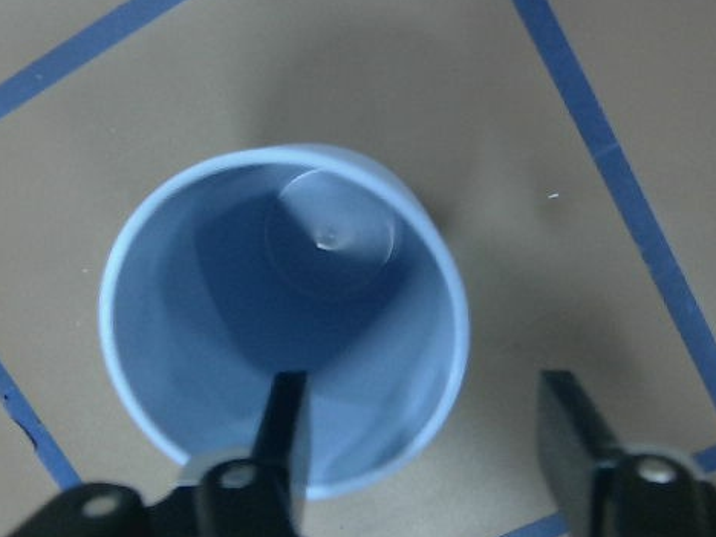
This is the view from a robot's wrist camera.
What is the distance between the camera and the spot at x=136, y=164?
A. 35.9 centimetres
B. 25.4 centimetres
B
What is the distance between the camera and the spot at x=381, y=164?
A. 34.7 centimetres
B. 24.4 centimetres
B
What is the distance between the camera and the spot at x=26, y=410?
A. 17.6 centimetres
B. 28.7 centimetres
B
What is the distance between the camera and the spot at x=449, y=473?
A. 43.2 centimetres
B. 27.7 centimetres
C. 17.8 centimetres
B
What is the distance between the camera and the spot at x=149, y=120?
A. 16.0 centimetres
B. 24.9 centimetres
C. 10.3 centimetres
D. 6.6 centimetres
B
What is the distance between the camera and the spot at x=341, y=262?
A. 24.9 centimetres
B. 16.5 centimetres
A
